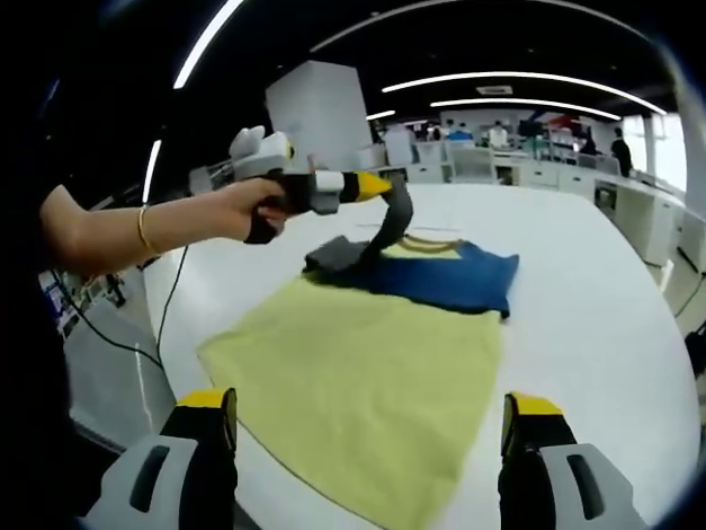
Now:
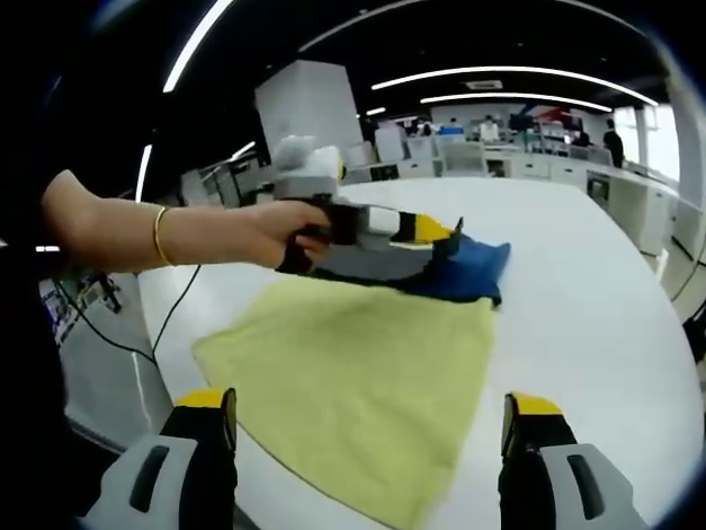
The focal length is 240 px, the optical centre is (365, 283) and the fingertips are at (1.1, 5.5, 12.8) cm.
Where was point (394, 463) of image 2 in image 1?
[398, 468]
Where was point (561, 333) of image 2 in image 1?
[567, 346]
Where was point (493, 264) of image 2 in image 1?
[501, 275]
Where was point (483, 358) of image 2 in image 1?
[491, 369]
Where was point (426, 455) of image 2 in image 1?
[431, 461]
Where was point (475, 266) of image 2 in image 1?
[483, 277]
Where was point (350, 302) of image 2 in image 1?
[357, 309]
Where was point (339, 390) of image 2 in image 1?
[343, 395]
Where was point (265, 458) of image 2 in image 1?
[269, 460]
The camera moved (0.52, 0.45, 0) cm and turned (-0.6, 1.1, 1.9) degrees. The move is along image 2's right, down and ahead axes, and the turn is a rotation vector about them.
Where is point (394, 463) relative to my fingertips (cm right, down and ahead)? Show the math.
In image 1: (398, 468)
Lens distortion: too large to triangulate
Estimated depth ≈ 13.3 cm
Right of the camera ≈ 2.0 cm
Down from the camera ≈ 12.7 cm
From the fingertips = (right, down, depth) - fingertips = (2.0, 12.7, 13.3) - (1.1, 5.5, 12.8) = (0.9, 7.2, 0.5) cm
Between the fingers? no
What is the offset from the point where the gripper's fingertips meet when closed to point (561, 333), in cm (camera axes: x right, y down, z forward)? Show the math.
In image 1: (567, 346)
Lens distortion: too large to triangulate
Estimated depth ≈ 18.3 cm
Right of the camera ≈ 20.4 cm
Down from the camera ≈ 5.1 cm
From the fingertips = (right, down, depth) - fingertips = (20.4, 5.1, 18.3) - (1.1, 5.5, 12.8) = (19.3, -0.4, 5.5) cm
Between the fingers? no
